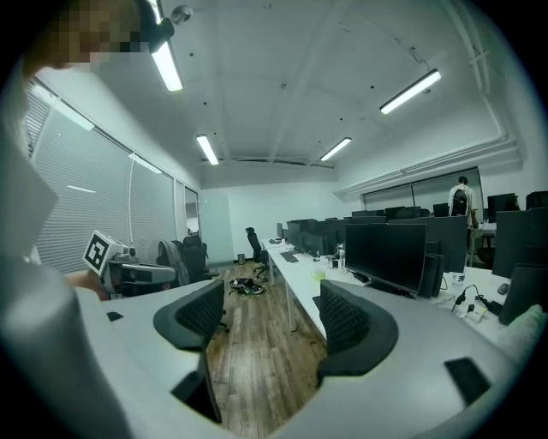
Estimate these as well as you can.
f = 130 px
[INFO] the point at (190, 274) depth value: 1.47 m
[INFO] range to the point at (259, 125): 2.74 m
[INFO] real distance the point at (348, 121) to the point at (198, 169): 4.38 m
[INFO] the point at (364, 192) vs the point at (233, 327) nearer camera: the point at (233, 327)
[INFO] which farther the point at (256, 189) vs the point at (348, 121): the point at (256, 189)
